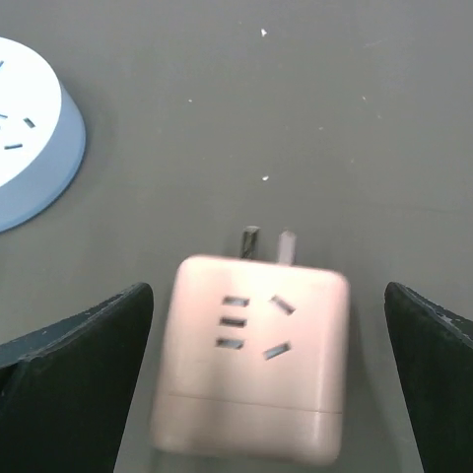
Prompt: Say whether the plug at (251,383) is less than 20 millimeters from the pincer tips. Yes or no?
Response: No.

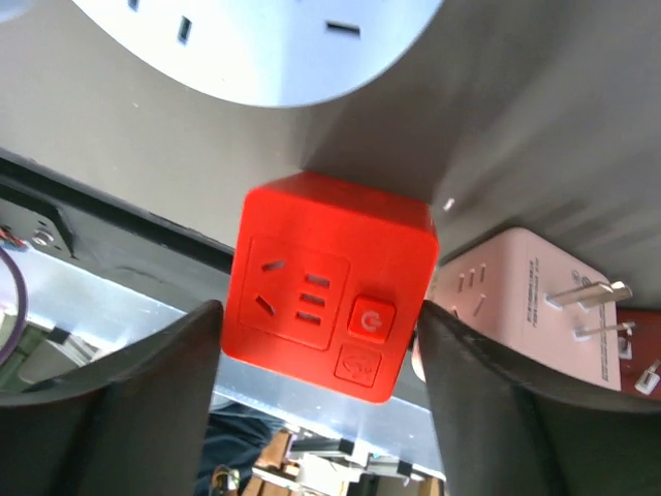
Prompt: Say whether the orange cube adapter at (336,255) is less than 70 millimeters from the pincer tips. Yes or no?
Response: Yes.

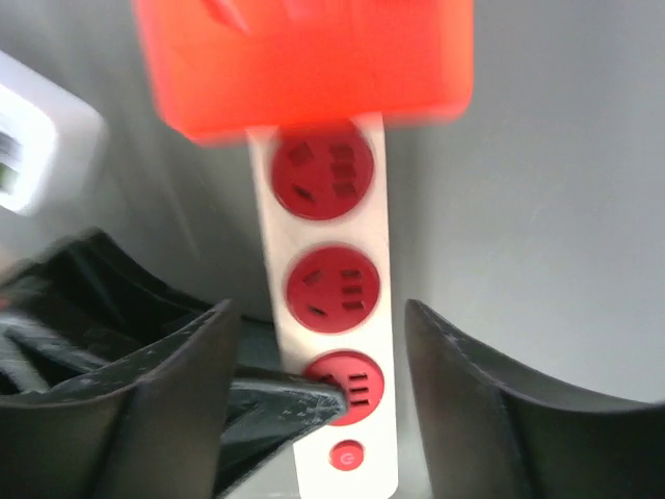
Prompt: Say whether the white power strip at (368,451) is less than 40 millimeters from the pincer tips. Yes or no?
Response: No.

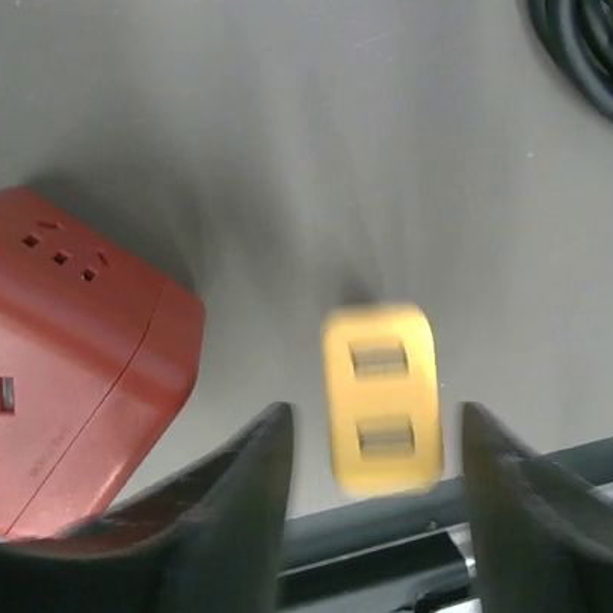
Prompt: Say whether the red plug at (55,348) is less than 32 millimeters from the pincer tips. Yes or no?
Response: No.

